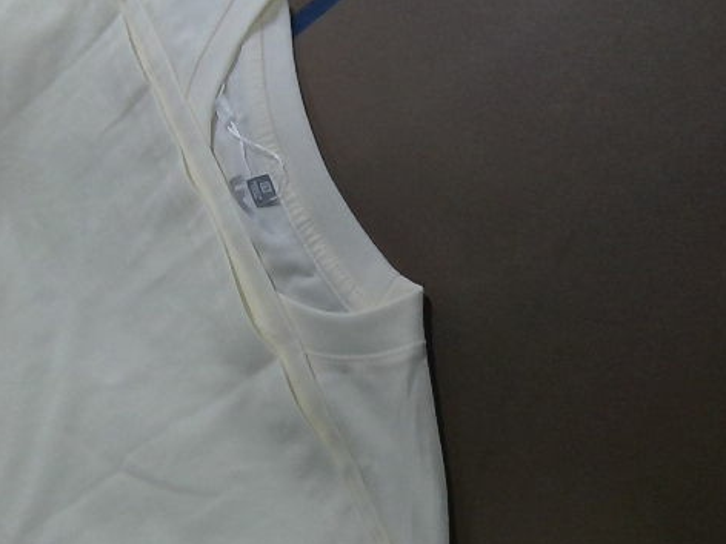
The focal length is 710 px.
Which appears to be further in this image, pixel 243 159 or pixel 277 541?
pixel 243 159

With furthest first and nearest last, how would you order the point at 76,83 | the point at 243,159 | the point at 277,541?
1. the point at 76,83
2. the point at 243,159
3. the point at 277,541

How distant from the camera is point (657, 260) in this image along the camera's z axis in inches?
10.36

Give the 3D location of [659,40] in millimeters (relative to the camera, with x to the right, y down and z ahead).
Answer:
(115, -90, 270)

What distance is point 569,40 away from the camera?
0.286 meters

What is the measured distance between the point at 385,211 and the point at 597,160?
0.092m

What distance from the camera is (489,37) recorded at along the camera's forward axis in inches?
11.82

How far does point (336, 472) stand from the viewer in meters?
0.312

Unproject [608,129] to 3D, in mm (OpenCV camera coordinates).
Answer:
(96, -56, 276)

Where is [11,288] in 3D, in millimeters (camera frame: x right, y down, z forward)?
(-201, 9, 414)

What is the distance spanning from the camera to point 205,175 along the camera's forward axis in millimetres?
355

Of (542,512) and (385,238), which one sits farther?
(385,238)

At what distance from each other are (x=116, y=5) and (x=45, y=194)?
0.113 m

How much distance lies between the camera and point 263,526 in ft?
1.068

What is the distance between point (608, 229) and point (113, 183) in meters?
0.257

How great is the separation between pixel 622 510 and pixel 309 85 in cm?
22.7

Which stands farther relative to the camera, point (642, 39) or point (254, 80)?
point (254, 80)

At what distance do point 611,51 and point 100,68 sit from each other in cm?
27.4

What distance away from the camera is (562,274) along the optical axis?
277mm

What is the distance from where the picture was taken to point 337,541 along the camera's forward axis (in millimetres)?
309

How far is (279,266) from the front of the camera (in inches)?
12.94

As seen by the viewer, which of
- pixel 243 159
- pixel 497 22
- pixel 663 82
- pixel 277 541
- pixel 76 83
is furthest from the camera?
pixel 76 83

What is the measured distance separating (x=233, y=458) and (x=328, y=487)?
5.1 cm
